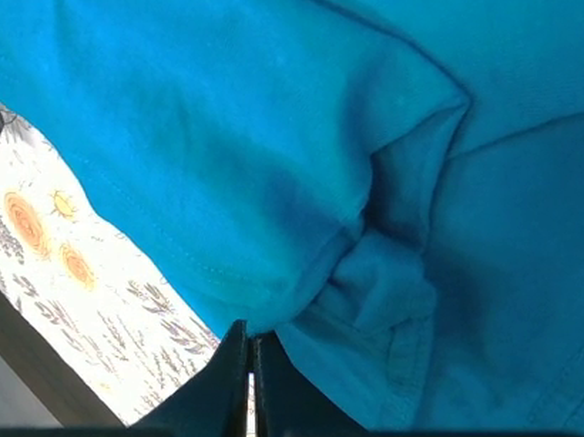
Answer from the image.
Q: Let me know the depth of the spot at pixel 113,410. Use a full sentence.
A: From the lens, the spot at pixel 113,410 is about 33.8cm away.
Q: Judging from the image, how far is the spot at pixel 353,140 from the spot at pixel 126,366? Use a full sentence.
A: From the spot at pixel 353,140 to the spot at pixel 126,366 it is 22.2cm.
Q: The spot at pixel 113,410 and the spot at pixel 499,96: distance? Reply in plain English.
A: Straight-line distance, the spot at pixel 113,410 to the spot at pixel 499,96: 31.2cm.
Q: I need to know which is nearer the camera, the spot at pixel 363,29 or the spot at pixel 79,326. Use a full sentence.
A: Of the spot at pixel 363,29 and the spot at pixel 79,326, the shallower in depth is the spot at pixel 363,29.
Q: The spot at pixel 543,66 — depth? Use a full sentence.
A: The estimated depth of the spot at pixel 543,66 from the camera is 9.7cm.
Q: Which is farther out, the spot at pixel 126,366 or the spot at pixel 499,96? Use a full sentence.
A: When the spot at pixel 126,366 and the spot at pixel 499,96 are compared by camera distance, the farther is the spot at pixel 126,366.
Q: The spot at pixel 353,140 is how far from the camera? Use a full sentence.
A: As far as I can tell, the spot at pixel 353,140 is 11.6cm from the camera.
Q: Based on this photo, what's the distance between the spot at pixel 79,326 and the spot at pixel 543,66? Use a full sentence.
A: The spot at pixel 543,66 lies at a distance from the spot at pixel 79,326 of about 27.9cm.
